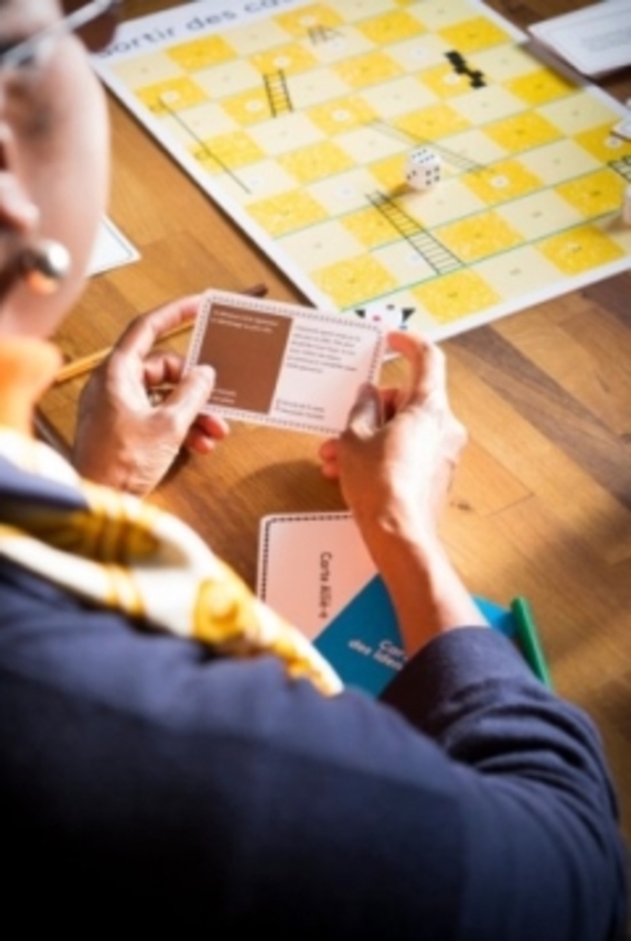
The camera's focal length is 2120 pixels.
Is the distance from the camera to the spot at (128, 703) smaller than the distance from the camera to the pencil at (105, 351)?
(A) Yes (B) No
A
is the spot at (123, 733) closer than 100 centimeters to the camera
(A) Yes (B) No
A
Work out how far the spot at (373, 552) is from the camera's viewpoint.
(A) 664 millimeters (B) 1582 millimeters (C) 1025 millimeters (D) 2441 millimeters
C
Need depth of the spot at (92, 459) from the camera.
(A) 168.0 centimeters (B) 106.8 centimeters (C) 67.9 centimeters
B
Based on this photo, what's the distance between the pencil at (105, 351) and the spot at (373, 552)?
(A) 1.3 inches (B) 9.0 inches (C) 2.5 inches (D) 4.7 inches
B
